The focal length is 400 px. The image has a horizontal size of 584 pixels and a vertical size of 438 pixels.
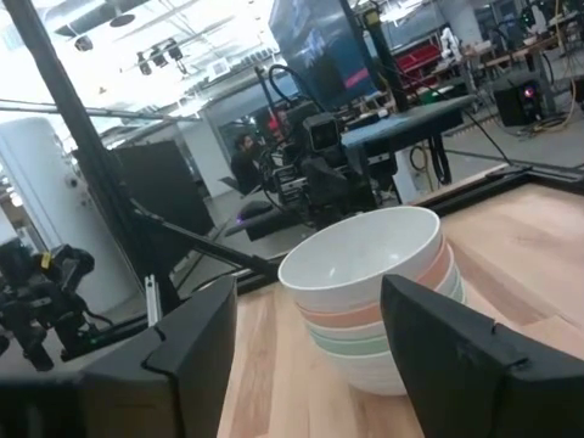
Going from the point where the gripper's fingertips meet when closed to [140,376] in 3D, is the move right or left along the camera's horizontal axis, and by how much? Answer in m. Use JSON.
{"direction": "left", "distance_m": 0.026}

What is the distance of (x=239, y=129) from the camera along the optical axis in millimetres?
4963

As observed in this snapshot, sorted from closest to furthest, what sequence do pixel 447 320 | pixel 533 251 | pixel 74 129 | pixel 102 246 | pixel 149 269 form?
pixel 447 320 → pixel 533 251 → pixel 74 129 → pixel 149 269 → pixel 102 246

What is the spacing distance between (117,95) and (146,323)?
15.057 ft

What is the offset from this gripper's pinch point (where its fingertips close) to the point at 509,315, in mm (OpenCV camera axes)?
(219, 80, 307)

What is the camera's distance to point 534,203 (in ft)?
2.125

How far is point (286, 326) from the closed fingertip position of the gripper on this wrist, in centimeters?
48.9

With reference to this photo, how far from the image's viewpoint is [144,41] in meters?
4.626

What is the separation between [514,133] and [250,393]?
5075 mm

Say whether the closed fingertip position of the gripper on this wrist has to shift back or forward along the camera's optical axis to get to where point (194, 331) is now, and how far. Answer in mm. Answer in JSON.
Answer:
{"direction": "back", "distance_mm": 38}

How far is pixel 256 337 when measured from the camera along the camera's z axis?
1.927 feet

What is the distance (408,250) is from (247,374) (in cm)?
26.3

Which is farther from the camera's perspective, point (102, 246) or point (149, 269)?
point (102, 246)

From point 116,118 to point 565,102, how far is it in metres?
4.998

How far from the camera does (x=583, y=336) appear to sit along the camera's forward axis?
353mm

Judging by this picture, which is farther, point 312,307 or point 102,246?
point 102,246

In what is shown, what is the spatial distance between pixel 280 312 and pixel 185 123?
4.631m

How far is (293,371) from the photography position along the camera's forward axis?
1.530 ft

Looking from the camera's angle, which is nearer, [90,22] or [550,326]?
[550,326]

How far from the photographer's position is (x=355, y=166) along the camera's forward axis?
57.5cm

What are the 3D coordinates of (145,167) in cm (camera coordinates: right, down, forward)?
(-117.8, -41.4, 311.7)

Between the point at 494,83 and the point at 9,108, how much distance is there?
16.948ft

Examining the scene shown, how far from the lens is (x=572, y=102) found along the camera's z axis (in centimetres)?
414.2

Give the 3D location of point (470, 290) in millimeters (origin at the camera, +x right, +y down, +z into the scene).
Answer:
(215, 86, 488)

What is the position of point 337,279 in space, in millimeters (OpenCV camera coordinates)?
(46, 62, 411)

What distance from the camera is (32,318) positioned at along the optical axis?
744mm

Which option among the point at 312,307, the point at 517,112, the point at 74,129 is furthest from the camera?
the point at 517,112
